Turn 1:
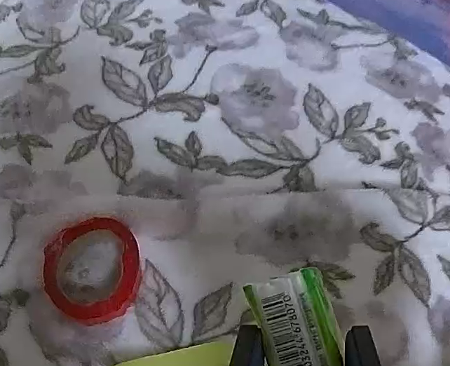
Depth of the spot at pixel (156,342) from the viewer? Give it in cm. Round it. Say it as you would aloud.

twenty-two centimetres

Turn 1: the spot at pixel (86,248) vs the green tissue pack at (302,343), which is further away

the spot at pixel (86,248)

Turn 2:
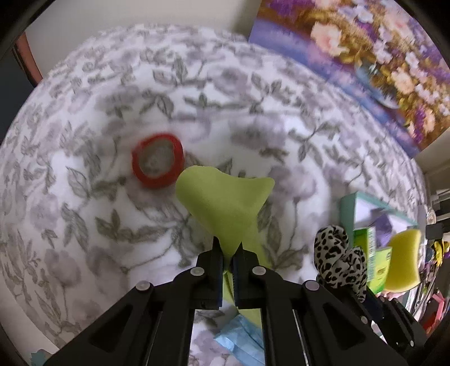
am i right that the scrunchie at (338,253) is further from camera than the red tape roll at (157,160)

no

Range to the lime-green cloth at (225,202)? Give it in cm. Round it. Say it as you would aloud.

eleven centimetres

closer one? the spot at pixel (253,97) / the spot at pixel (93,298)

the spot at pixel (93,298)

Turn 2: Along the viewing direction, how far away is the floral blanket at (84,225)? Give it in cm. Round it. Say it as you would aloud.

fourteen centimetres

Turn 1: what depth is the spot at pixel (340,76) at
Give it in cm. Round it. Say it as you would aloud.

thirty-four centimetres

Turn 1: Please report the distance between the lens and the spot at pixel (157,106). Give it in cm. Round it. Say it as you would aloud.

thirty centimetres

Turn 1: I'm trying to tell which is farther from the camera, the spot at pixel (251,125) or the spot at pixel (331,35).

the spot at pixel (331,35)

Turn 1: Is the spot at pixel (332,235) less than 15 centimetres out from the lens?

no

